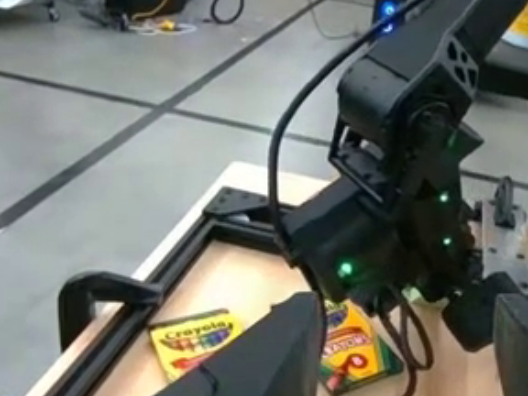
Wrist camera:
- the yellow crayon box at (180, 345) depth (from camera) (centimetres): 47
